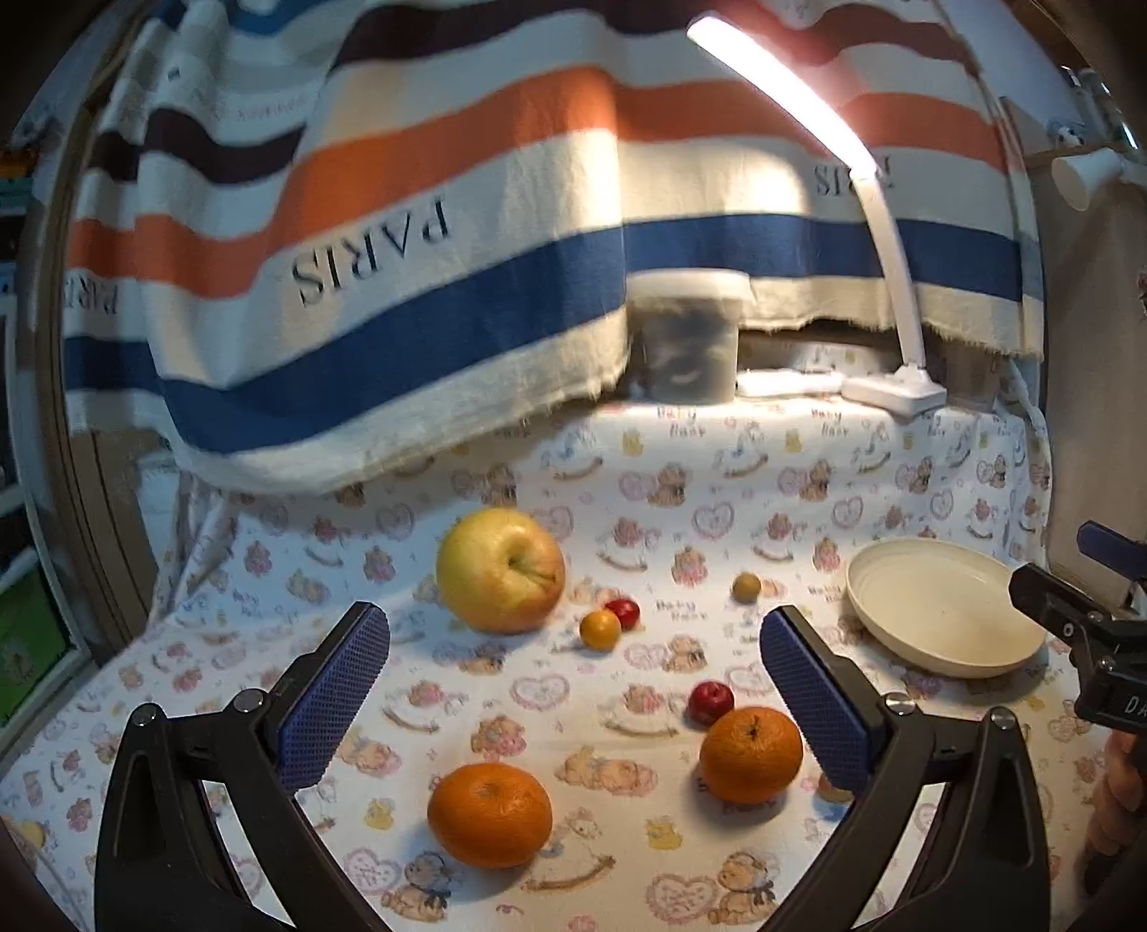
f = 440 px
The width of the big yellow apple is 3 in.
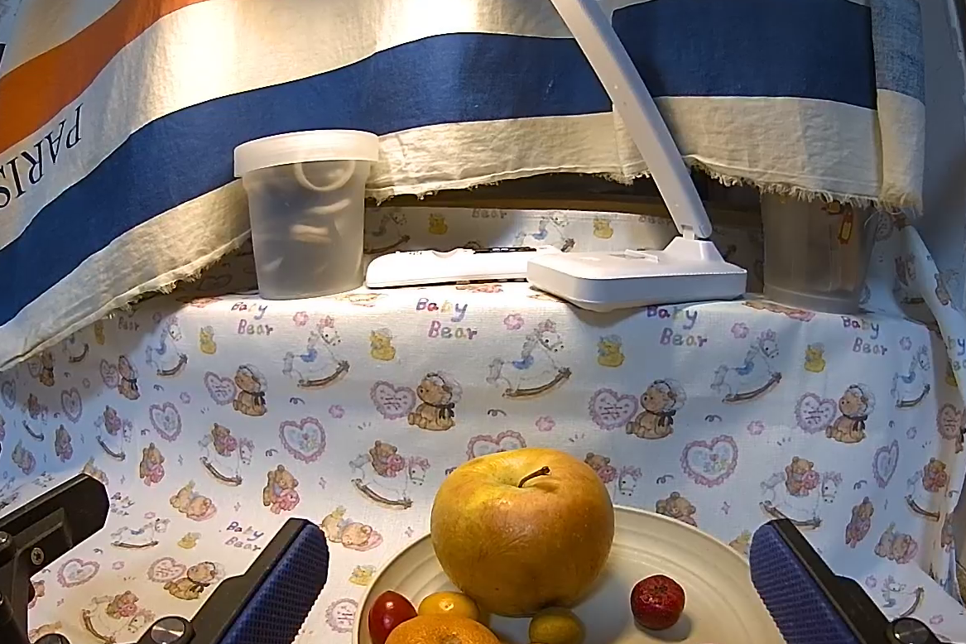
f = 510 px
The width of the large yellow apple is 3 in.
